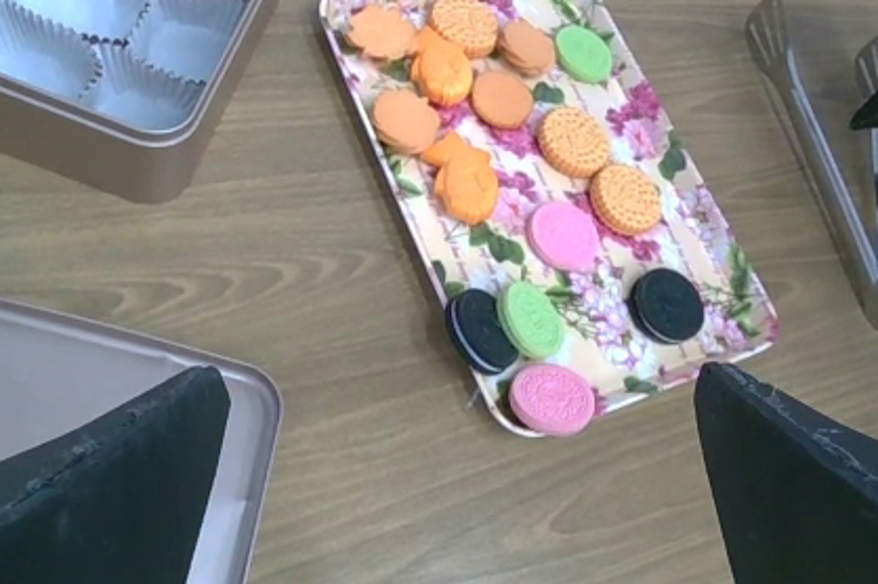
To line up with the gripper, the pink cookie @ (551, 398) should be shifted sideways, as seen in the image, to the left.
The pink cookie @ (551, 398) is offset from the floral tray @ (608, 349), in the camera's directions, by 3.7 centimetres left, 2.1 centimetres down and 4.7 centimetres back.
In image terms, to be aligned with the gripper, the orange cookie @ (574, 143) must travel to the left.
